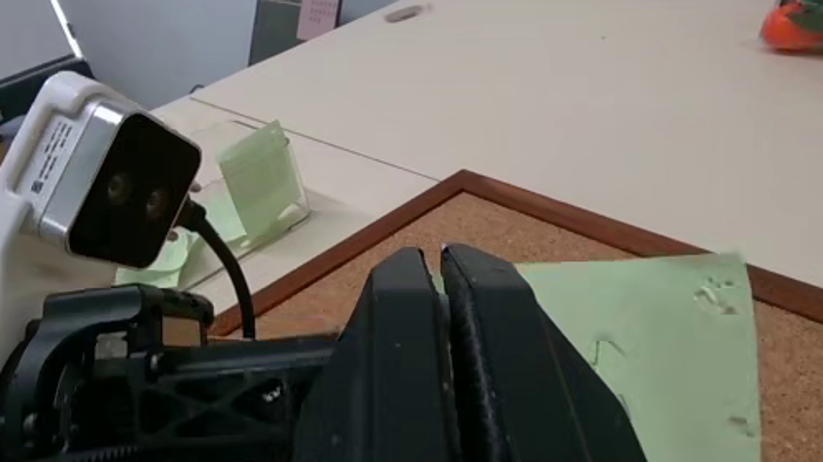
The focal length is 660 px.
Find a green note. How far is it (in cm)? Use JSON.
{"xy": [255, 166], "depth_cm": 40.8}
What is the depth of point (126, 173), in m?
0.168
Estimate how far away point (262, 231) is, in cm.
41.8
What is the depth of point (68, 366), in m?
0.146
